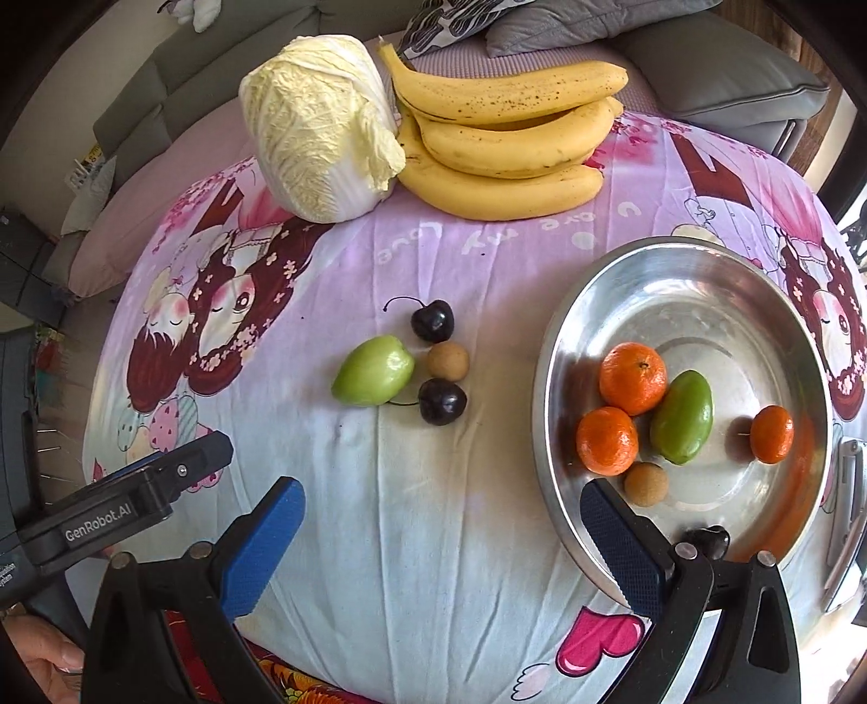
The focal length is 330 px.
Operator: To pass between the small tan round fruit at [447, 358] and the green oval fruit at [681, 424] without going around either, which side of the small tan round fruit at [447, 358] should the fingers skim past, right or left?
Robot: Right.
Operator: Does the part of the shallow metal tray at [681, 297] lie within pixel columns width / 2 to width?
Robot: Yes.
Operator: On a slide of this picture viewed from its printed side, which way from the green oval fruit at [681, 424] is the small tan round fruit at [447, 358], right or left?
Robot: Left.
